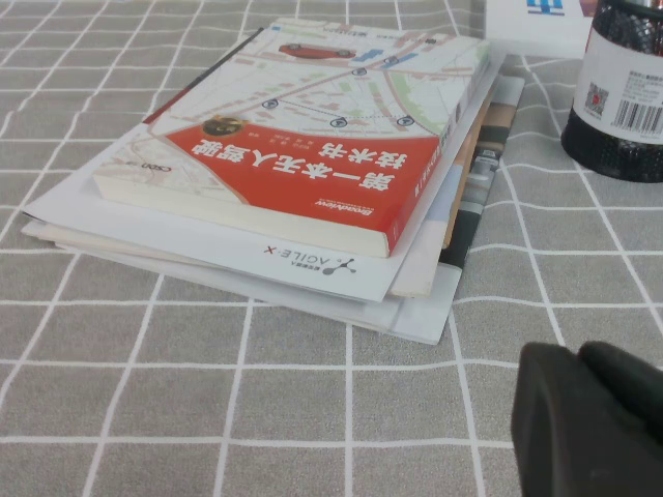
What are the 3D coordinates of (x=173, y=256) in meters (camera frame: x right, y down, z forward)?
(-0.077, 0.000, 0.322)

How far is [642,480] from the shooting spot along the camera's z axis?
0.066 meters

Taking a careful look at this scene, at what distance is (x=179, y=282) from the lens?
321 mm

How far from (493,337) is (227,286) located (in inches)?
5.15

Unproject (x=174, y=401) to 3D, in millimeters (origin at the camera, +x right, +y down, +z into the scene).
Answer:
(-63, 61, 266)

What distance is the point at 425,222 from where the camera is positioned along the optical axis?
1.077ft

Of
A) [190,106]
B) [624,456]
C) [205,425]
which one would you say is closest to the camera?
[624,456]

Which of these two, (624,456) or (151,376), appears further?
(151,376)

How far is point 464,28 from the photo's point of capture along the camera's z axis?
1.820ft

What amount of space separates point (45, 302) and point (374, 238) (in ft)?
0.544

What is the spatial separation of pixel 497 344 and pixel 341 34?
0.292m

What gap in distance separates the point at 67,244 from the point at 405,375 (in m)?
0.197

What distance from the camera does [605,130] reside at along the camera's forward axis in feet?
1.205

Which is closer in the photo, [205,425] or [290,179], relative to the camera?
[205,425]

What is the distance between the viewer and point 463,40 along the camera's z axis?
0.456 m

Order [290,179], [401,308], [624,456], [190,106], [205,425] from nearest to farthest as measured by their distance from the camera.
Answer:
[624,456]
[205,425]
[401,308]
[290,179]
[190,106]

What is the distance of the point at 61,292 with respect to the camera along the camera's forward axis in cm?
31.9

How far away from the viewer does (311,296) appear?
0.306m

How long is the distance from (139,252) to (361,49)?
23.1 centimetres

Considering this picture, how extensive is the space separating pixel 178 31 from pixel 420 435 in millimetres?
463

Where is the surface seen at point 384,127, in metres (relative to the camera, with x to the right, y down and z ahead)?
(0.035, -0.076, 0.369)

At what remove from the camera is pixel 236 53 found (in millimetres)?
459
